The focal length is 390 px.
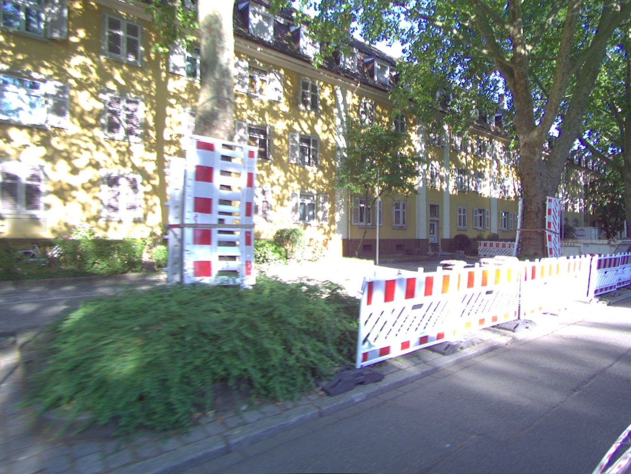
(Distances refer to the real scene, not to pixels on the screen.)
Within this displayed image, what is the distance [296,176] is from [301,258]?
4233mm

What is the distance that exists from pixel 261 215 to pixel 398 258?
24.2 ft

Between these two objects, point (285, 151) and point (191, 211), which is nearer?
point (191, 211)

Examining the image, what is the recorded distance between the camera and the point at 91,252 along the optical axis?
11.6m

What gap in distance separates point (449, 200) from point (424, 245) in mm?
4522

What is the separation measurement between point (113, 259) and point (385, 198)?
1676 centimetres

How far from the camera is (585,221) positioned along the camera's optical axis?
162 feet

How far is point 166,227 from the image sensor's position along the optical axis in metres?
5.41

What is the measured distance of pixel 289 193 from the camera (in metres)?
20.0

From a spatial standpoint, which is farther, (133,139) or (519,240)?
(133,139)

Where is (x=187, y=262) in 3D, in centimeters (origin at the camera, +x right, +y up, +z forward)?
(-162, -31, 501)

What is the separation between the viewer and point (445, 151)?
1126 inches

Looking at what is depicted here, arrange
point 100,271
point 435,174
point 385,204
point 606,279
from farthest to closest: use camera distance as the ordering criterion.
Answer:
point 435,174
point 385,204
point 100,271
point 606,279

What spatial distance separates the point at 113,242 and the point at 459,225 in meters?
25.0

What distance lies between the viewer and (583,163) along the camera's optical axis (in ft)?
156

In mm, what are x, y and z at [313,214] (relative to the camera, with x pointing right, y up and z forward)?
(-72, 1176, 21500)

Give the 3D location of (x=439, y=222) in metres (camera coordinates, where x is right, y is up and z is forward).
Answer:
(9.07, 1.03, 28.38)

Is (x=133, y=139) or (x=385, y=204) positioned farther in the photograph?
(x=385, y=204)

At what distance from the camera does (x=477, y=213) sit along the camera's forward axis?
1246 inches

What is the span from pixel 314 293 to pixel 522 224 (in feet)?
25.2

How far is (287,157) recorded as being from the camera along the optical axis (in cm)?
1997

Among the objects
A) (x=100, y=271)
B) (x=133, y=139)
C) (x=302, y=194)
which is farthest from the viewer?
(x=302, y=194)

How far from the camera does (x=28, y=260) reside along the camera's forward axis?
10.8 m
